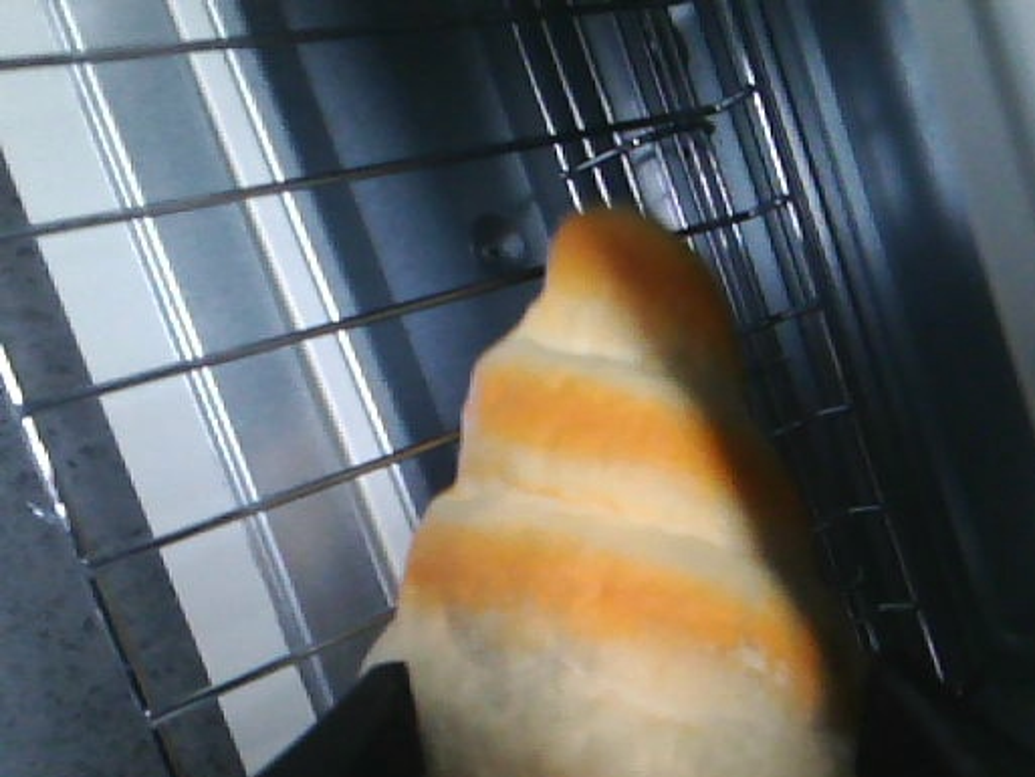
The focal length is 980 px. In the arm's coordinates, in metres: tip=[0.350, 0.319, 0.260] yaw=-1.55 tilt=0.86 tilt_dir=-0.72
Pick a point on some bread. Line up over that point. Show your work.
Bread: at (608, 606)
Where the gripper would land: (659, 731)
Offset right in the image ≈ -0.016 m
Offset up in the image ≈ 0.013 m
Image right, in the arm's axes = (cos(yaw), sin(yaw)) = (cos(-1.55), sin(-1.55)) = (0.021, -1.000)
Image up, in the arm's axes = (-sin(yaw), cos(yaw)) = (1.000, 0.021)
Move = offset right × image right + offset up × image up = -0.016 × (0.021, -1.000) + 0.013 × (1.000, 0.021) = (0.013, 0.016) m
New position = tip + move = (0.350, 0.319) + (0.013, 0.016) = (0.363, 0.335) m
Distance to move = √(0.013² + 0.016²) = 0.021 m
Already lined up (within 0.02 m)? 0.021 ≥ 0.02, so no
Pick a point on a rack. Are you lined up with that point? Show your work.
Rack: at (265, 344)
Where the gripper would land: (659, 731)
Offset right in the image ≈ -0.019 m
Offset up in the image ≈ 0.075 m
Image right, in the arm's axes = (cos(yaw), sin(yaw)) = (cos(-1.55), sin(-1.55)) = (0.021, -1.000)
Image up, in the arm's axes = (-sin(yaw), cos(yaw)) = (1.000, 0.021)
Move = offset right × image right + offset up × image up = -0.019 × (0.021, -1.000) + 0.075 × (1.000, 0.021) = (0.075, 0.021) m
New position = tip + move = (0.350, 0.319) + (0.075, 0.021) = (0.425, 0.340) m
Distance to move = √(0.075² + 0.021²) = 0.078 m
Lined up (within 0.02 m)? 0.078 ≥ 0.02, so no
